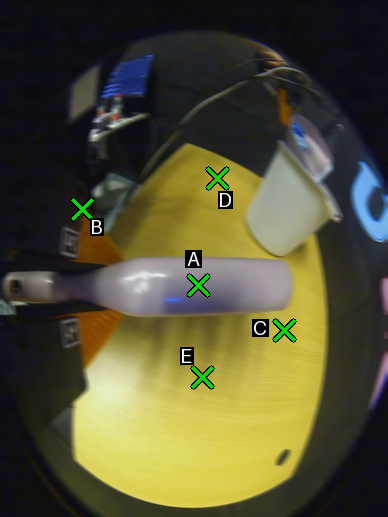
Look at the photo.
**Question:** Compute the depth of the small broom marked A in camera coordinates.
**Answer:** 9.1 cm

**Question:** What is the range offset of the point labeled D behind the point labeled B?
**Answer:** 36.7 cm

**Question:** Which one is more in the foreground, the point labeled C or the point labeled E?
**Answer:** The point labeled E

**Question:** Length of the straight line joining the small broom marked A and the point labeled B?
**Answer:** 8.3 cm

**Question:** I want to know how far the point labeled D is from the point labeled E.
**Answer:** 46.1 cm

